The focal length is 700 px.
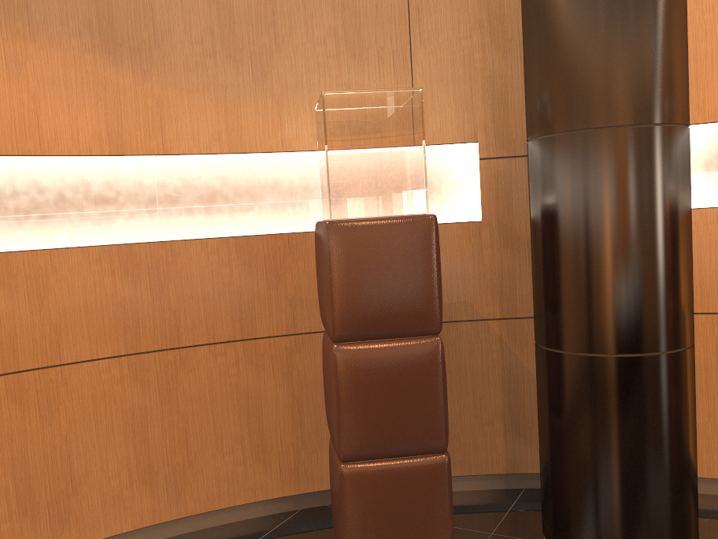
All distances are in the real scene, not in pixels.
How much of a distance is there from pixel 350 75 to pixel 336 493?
201 centimetres

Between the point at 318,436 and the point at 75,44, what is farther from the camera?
the point at 318,436

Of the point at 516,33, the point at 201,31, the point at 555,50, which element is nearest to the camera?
the point at 555,50

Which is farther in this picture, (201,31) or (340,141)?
(201,31)

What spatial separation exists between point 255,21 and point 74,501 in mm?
2398

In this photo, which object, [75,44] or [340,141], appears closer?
[340,141]

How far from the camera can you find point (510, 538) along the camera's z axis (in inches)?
126

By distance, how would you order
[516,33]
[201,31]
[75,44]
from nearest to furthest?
[75,44], [201,31], [516,33]

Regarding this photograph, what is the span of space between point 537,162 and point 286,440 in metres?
1.85

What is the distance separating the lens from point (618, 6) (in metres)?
2.52

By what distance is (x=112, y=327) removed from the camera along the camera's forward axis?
3179 millimetres

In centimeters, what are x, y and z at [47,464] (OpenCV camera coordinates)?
(-137, 86, 304)

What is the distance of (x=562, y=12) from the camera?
8.54 feet

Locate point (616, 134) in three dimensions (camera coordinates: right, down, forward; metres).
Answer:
(0.93, -0.49, 2.55)

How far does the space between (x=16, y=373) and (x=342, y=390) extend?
141 cm

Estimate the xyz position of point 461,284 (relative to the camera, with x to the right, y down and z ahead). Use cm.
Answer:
(53, 8, 365)

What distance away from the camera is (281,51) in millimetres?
3447

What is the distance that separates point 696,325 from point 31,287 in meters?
3.12

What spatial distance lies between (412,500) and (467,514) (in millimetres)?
781

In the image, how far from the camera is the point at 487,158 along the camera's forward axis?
3.61 meters

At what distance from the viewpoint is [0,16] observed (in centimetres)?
289

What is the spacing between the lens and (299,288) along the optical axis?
11.6ft

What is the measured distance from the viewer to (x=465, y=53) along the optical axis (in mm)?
3565
